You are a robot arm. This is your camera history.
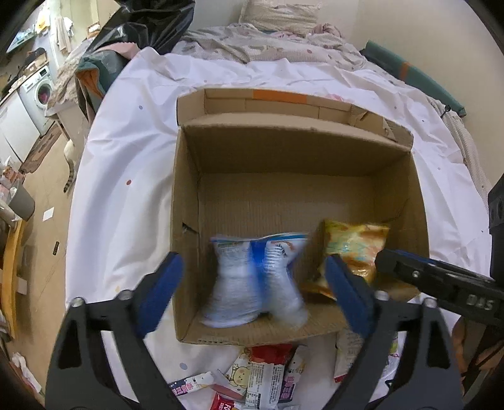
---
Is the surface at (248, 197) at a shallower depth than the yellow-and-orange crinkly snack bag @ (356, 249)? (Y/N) N.
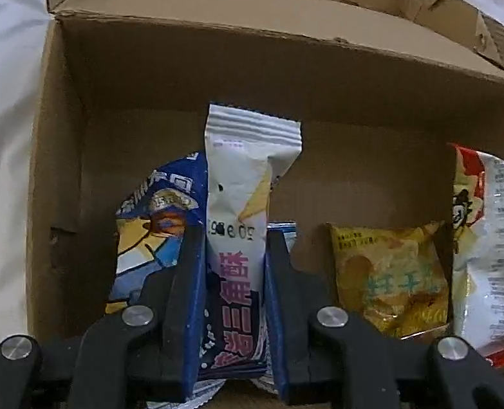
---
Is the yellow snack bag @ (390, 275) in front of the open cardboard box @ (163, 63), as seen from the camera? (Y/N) N.
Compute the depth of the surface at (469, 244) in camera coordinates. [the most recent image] It's about 166 millimeters away.
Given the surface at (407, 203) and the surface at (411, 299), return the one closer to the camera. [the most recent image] The surface at (411, 299) sits closer.
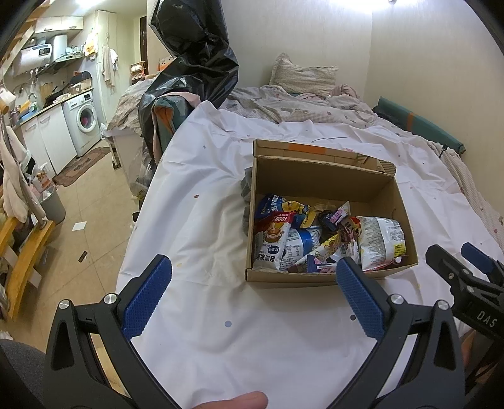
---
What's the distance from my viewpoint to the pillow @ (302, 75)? Around 1300 millimeters.
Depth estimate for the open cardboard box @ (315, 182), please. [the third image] Depth: 348 millimeters.
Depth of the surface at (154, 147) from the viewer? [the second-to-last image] Depth: 234 millimeters.
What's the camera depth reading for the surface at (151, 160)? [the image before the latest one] Its depth is about 232 millimeters.
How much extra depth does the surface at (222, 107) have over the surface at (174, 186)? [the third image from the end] The surface at (222, 107) sits 164 millimeters further back.
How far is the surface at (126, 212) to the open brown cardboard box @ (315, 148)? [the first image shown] Roughly 275 millimeters in a straight line.
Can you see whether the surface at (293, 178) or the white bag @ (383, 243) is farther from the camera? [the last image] The surface at (293, 178) is further.
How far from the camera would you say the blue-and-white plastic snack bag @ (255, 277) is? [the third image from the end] Approximately 175 millimeters.
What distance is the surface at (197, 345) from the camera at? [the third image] The depth is 203 millimeters.
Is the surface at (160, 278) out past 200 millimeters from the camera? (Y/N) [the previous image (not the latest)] N.
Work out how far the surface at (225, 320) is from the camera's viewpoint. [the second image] Approximately 115 millimeters.
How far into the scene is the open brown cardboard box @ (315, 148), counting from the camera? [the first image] The open brown cardboard box @ (315, 148) sits about 199 millimeters away.
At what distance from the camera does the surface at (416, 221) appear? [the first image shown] Close to 183 millimeters.
